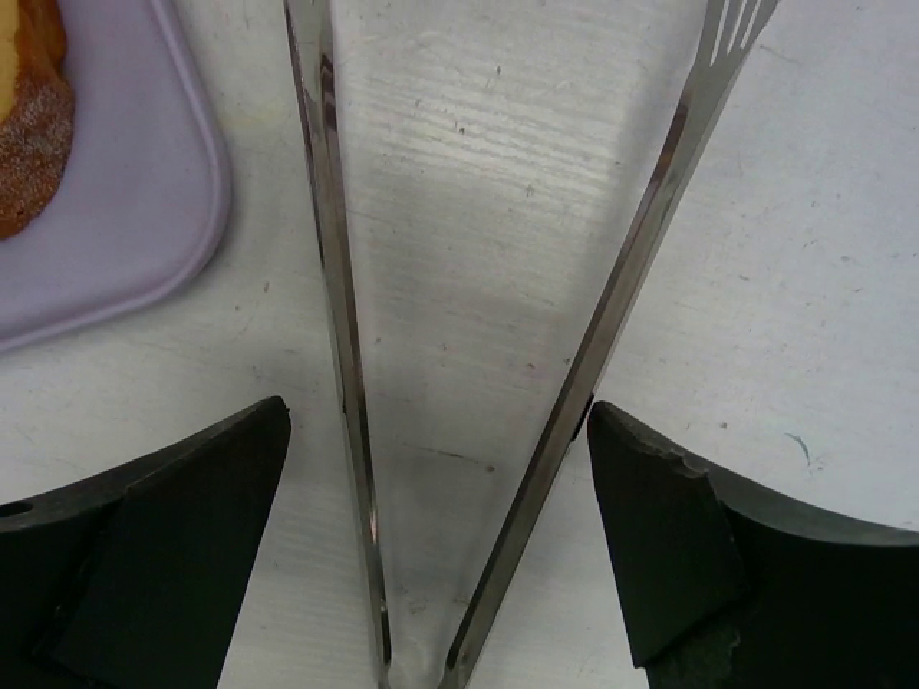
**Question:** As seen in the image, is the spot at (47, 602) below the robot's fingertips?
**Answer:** yes

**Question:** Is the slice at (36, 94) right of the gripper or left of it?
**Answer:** left

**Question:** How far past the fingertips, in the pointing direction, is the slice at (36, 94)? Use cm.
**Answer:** 4.4 cm

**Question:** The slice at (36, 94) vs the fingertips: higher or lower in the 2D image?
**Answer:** higher

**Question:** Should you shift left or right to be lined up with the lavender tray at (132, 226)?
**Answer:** left

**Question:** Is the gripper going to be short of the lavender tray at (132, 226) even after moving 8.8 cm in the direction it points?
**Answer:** no

